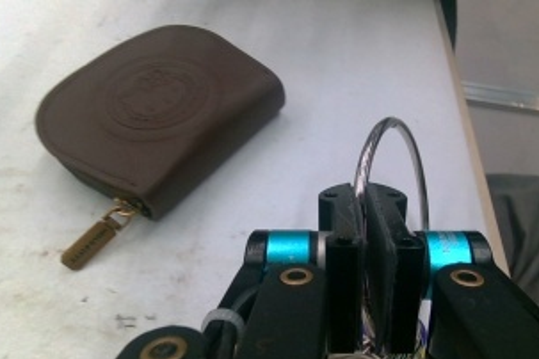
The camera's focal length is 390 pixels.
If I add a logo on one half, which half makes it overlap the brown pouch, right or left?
Left
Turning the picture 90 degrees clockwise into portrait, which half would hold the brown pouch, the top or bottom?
Top
